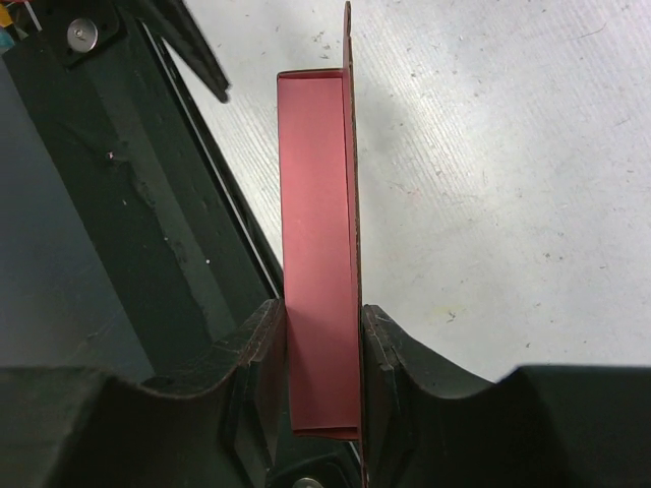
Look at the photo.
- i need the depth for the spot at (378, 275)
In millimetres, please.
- Measured from the camera, the spot at (378, 275) is 324 mm away.
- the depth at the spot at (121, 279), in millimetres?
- In camera coordinates, the spot at (121, 279) has a depth of 365 mm.
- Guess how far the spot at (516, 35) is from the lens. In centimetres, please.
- Relative to the camera, the spot at (516, 35) sits at a depth of 29.4 cm.
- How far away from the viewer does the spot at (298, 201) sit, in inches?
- Along the camera's viewing axis, the spot at (298, 201) is 5.4 in out.
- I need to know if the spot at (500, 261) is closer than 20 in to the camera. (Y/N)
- Y
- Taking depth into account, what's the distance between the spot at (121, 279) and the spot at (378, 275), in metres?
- Measured in 3D, the distance from the spot at (121, 279) to the spot at (378, 275) is 0.233 m.
